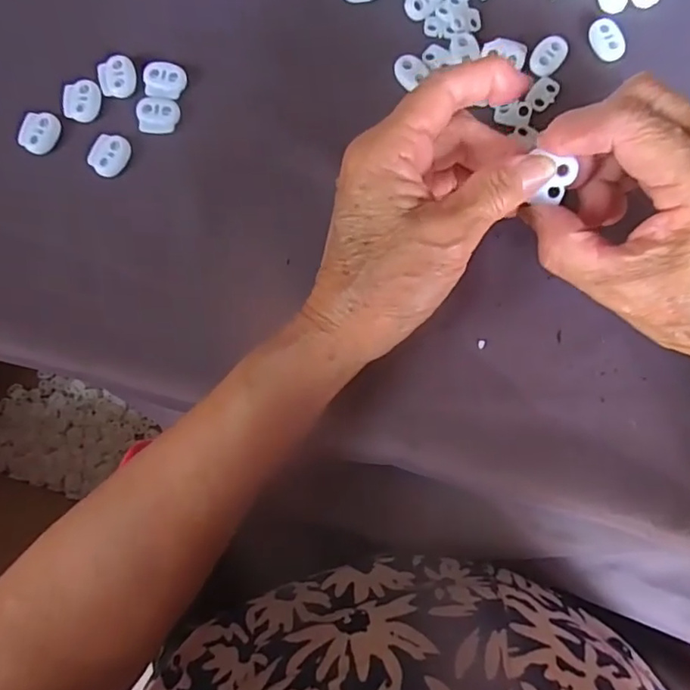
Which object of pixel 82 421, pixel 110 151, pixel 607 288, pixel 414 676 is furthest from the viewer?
pixel 82 421

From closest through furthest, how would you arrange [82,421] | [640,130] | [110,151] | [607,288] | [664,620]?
[640,130] → [607,288] → [110,151] → [664,620] → [82,421]

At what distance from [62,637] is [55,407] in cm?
64.5

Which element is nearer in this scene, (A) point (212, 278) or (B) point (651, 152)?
(B) point (651, 152)

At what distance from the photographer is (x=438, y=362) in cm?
28.5

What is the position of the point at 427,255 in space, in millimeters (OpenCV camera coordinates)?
(32, -35, 225)

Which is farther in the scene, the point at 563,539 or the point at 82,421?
the point at 82,421

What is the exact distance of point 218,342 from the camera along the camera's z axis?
0.29m

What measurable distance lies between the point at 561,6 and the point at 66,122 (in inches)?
10.70

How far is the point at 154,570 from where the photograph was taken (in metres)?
0.24

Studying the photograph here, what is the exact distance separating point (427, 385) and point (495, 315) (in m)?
0.05

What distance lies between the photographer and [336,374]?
235 millimetres

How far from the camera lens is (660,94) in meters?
0.21

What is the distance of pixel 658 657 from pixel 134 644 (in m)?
0.29

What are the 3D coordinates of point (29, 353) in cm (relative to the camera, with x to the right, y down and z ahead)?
(-15.7, 0.4, 28.6)

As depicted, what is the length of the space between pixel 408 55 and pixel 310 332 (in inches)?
6.72

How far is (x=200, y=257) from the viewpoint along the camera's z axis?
299 millimetres

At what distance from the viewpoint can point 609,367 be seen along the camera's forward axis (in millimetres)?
285

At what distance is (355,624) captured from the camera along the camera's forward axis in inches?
11.59

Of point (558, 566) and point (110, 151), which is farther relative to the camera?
point (558, 566)

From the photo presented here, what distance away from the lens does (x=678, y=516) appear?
274mm

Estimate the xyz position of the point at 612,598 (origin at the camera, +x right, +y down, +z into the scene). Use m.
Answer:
(0.156, 0.148, 0.334)

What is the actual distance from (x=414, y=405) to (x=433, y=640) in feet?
0.37
